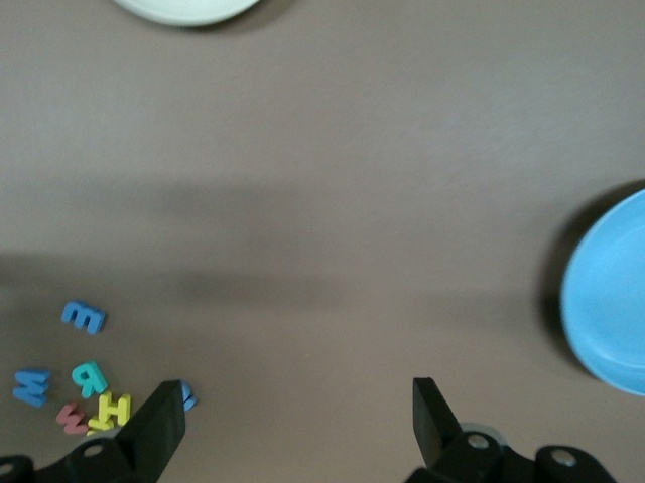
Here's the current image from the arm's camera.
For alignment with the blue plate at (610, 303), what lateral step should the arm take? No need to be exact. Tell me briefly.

Estimate: 0.27 m to the right.

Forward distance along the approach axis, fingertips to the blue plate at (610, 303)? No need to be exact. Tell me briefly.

0.18 m in the pointing direction.

